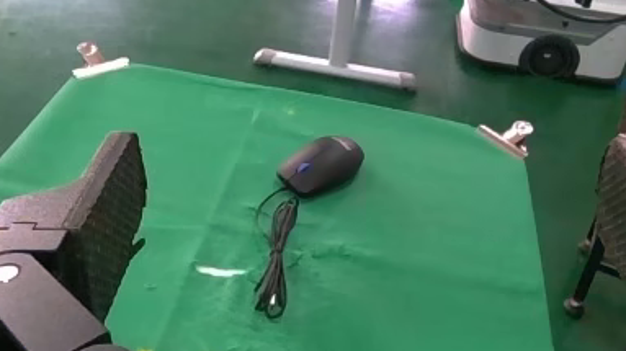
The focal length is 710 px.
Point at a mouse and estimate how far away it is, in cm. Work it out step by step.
Location: (319, 168)
Edge pixels: (290, 190), (355, 142)
Size in pixels = √((355 - 290)² + (190 - 142)²) = 81 px
Physical size ≈ 9.2 cm
Distance from the camera = focal length × physical size / size in pixels = 710 × 9.2 / 81 = 80.6 cm
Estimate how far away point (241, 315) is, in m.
0.619
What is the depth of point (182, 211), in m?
0.718
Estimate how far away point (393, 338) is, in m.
0.617
